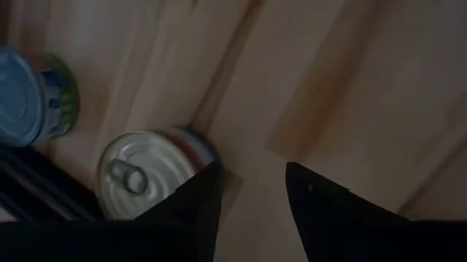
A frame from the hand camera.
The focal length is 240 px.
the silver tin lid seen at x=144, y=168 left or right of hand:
Left.
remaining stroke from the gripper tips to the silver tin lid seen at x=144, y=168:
29 millimeters.
